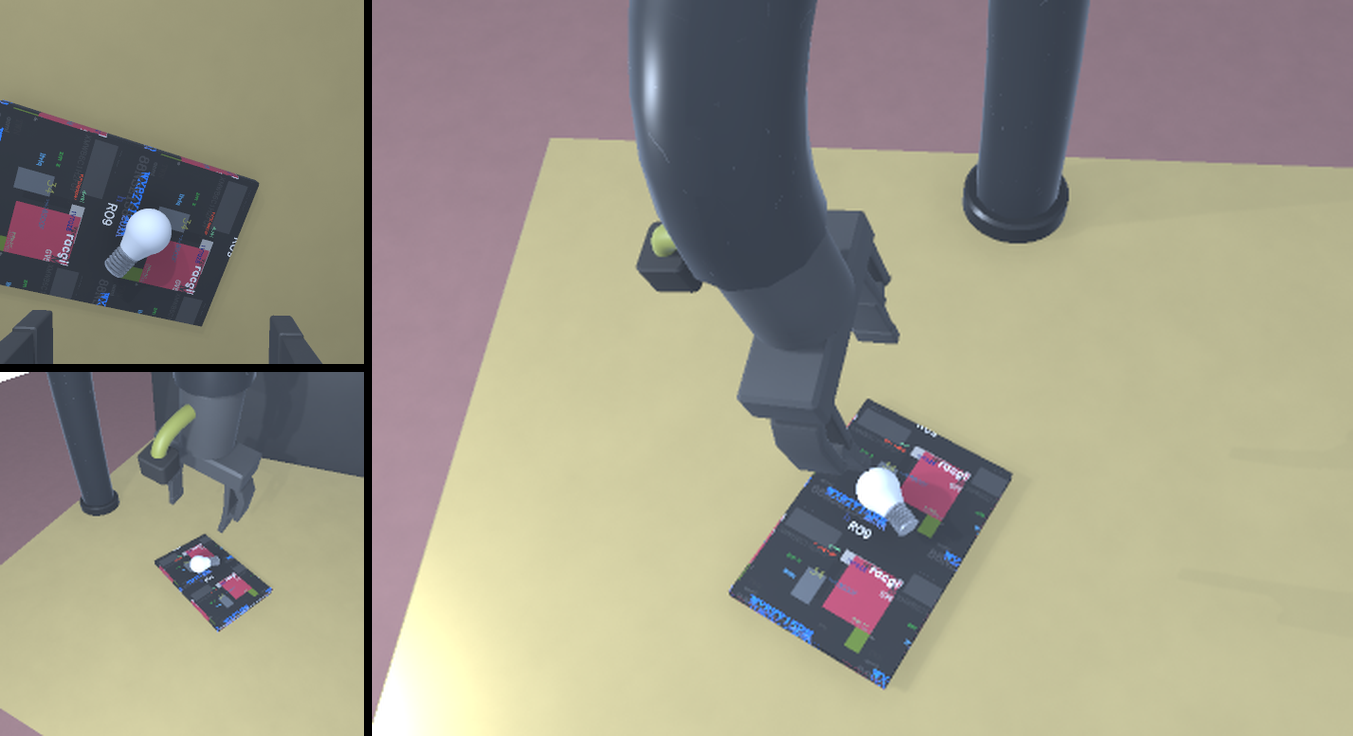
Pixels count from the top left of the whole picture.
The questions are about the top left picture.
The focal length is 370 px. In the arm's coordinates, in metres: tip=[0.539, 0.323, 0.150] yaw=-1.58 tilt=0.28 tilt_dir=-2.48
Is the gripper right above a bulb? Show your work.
Bulb: pixel (139, 241)
Where the gripper would land: (144, 226)
Offset right in the picture ≈ -0.003 m
Offset up in the picture ≈ -0.009 m
Picture right, in the arm's axes = (cos(yaw), sin(yaw)) = (cos(-1.58), sin(-1.58)) = (-0.009, -1.000)
Picture up, in the arm's axes = (-sin(yaw), cos(yaw)) = (1.000, -0.009)
Move = offset right × picture right + offset up × picture up = -0.003 × (-0.009, -1.000) + (-0.009) × (1.000, -0.009) = (-0.009, 0.003) m
Target = tip + move = (0.539, 0.323) + (-0.009, 0.003) = (0.530, 0.326) m
Distance to move = √((-0.009)² + 0.003²) = 0.009 m
Lined up (within 0.02 m)? 0.009 < 0.02, so yes
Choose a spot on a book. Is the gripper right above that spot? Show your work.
Book: pixel (83, 209)
Where the gripper would land: (144, 226)
Offset right in the picture ≈ -0.040 m
Offset up in the picture ≈ 0.004 m
Picture right, in the arm's axes = (cos(yaw), sin(yaw)) = (cos(-1.58), sin(-1.58)) = (-0.009, -1.000)
Picture up, in the arm's axes = (-sin(yaw), cos(yaw)) = (1.000, -0.009)
Move = offset right × picture right + offset up × picture up = -0.040 × (-0.009, -1.000) + 0.004 × (1.000, -0.009) = (0.004, 0.040) m
Target = tip + move = (0.539, 0.323) + (0.004, 0.040) = (0.543, 0.363) m
Distance to move = √(0.004² + 0.040²) = 0.040 m
Lined up (within 0.02 m)? 0.040 ≥ 0.02, so no
